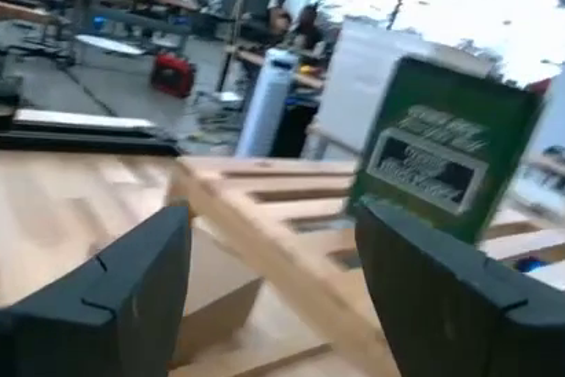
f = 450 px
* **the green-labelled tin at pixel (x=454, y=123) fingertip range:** 11 cm.
